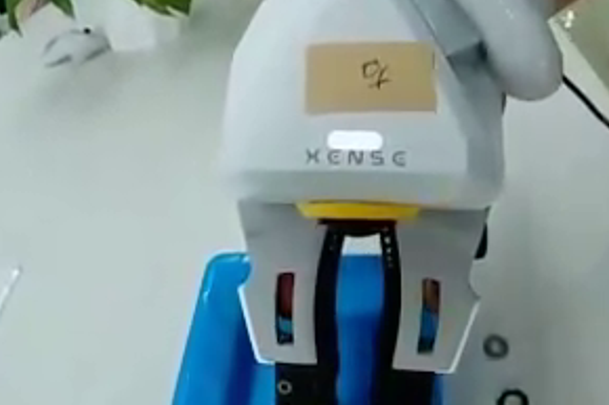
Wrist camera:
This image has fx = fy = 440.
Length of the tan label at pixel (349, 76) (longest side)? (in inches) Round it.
1 inch
